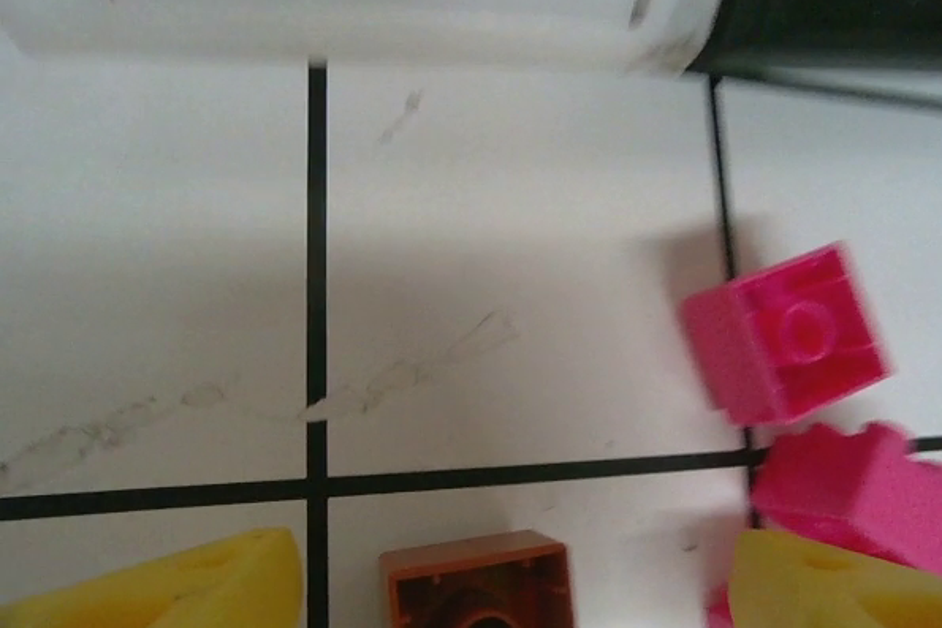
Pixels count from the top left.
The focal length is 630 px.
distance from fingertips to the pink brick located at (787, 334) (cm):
8.0
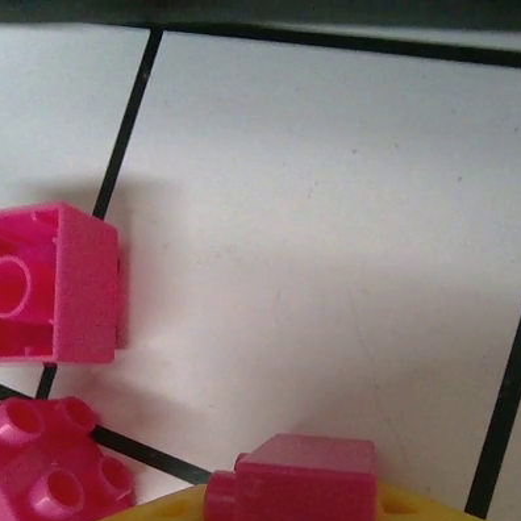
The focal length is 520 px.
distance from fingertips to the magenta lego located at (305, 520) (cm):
2.8
